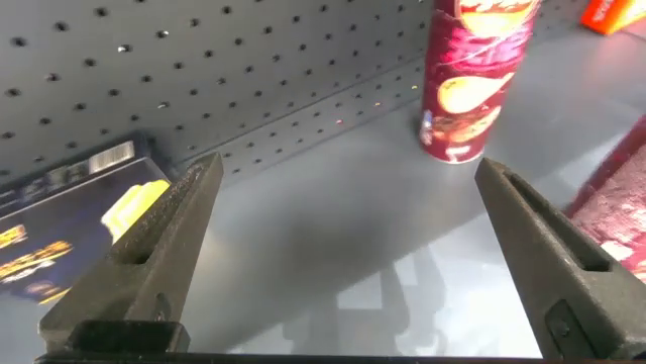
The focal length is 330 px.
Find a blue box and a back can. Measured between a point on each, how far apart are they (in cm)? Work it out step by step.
Blue box: at (61, 233), depth ≈ 25.3 cm
Back can: at (469, 82), depth ≈ 25.3 cm
Difference across the image ≈ 33.5 cm
Depth difference = 25.3 − 25.3 = 0.0 cm
Total distance = √(difference across the image² + depth difference²) = √(33.5² + 0.0²) = 33.5 cm
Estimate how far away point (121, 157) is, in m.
0.244
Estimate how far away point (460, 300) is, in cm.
25.5
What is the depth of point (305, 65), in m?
0.294
